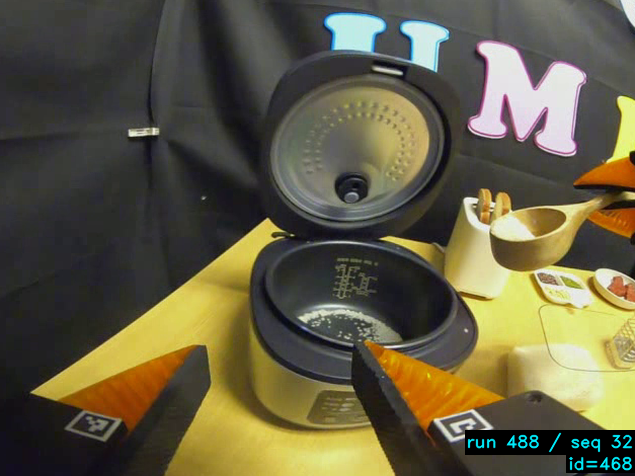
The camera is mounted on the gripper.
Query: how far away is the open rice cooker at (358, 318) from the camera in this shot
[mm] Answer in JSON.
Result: {"estimate_mm": 440}
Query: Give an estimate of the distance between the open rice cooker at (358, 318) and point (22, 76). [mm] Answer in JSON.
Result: {"estimate_mm": 824}
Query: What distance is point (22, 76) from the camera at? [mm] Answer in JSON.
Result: {"estimate_mm": 371}
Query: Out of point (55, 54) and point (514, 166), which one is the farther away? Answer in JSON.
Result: {"estimate": "point (514, 166)"}
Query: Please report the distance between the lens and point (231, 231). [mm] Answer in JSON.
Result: {"estimate_mm": 990}
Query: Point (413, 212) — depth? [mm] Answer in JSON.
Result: {"estimate_mm": 428}
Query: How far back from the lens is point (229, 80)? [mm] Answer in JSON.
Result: {"estimate_mm": 811}
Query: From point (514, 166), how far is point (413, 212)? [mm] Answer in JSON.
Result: {"estimate_mm": 564}
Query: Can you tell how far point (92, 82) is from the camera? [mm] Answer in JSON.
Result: {"estimate_mm": 572}
